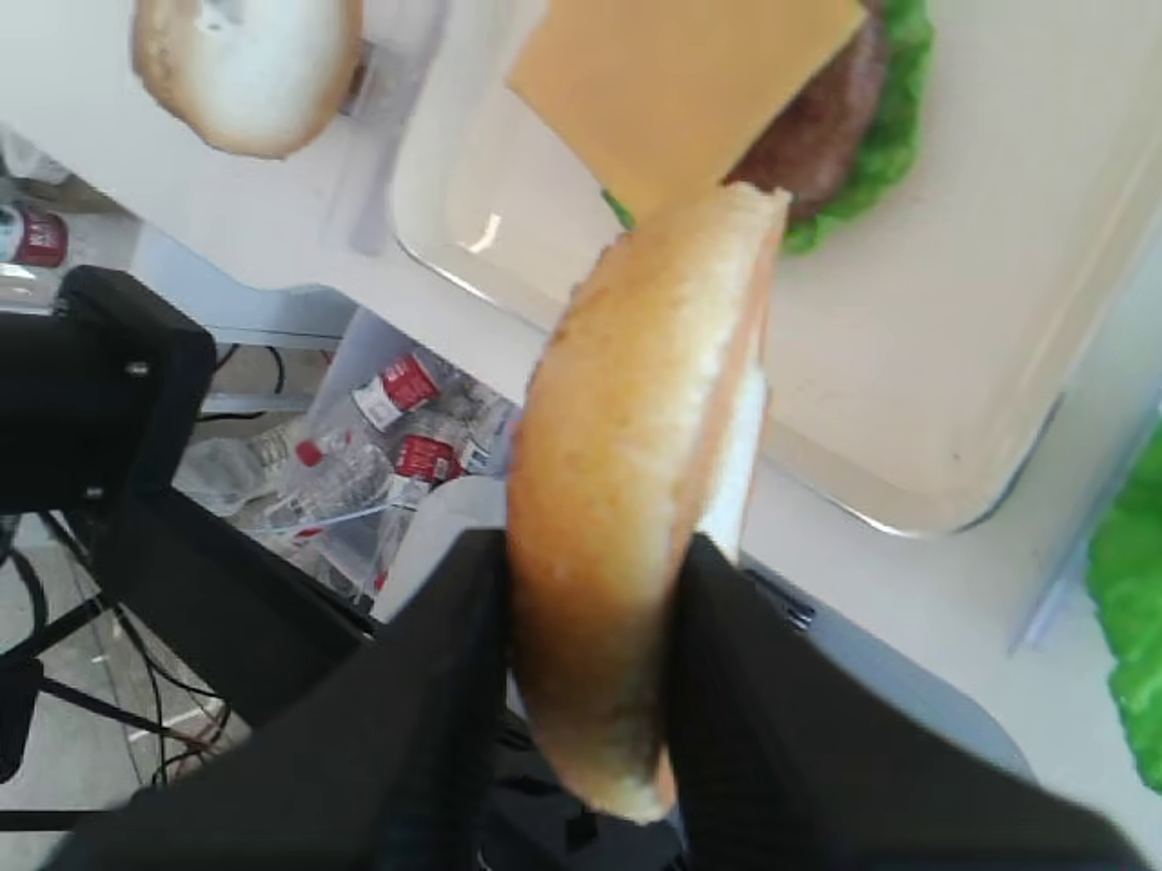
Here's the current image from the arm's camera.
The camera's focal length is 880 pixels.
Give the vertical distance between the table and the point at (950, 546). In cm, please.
0.0 centimetres
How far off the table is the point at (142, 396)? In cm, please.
1.9 centimetres
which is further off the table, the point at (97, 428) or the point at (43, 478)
the point at (43, 478)
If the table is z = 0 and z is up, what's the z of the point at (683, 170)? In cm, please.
4.3 centimetres
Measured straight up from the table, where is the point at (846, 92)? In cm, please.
3.5 centimetres
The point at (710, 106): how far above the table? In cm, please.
4.3 centimetres
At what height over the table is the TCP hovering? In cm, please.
19.9 centimetres
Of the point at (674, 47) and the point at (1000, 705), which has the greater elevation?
the point at (674, 47)
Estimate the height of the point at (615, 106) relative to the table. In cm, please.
4.4 centimetres
